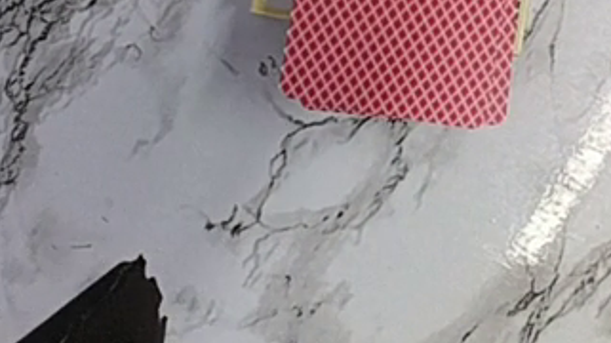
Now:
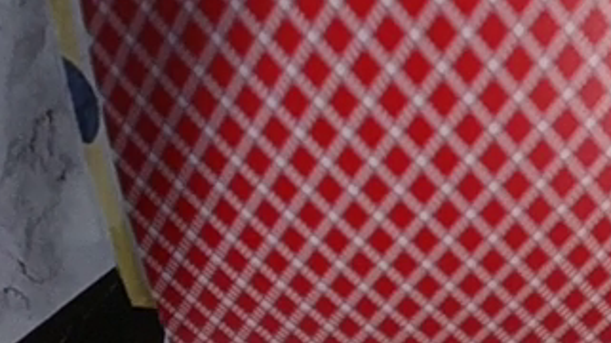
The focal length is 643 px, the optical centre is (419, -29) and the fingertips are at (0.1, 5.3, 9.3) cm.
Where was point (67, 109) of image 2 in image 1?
out of view
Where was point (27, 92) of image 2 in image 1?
out of view
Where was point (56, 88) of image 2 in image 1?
out of view
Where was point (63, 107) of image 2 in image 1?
out of view
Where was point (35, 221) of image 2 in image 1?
[176, 1]
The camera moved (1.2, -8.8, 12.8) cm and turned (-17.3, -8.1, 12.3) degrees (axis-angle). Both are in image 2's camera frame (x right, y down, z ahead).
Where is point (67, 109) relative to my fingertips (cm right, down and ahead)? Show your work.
In image 1: out of view, so can't triangulate
Estimated depth ≈ 9.1 cm
Right of the camera ≈ -5.6 cm
Down from the camera ≈ 2.2 cm
Offset = (right, down, depth) - fingertips = (-5.6, 2.2, 9.1) - (0.1, 5.3, 9.3) = (-5.7, -3.1, -0.2) cm
Between the fingers? no
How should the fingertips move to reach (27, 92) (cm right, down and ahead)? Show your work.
In image 1: out of view, so can't triangulate
Estimated depth ≈ 9.1 cm
Right of the camera ≈ -6.4 cm
Down from the camera ≈ 2.0 cm
Offset = (right, down, depth) - fingertips = (-6.4, 2.0, 9.1) - (0.1, 5.3, 9.3) = (-6.5, -3.3, -0.2) cm
Between the fingers? no
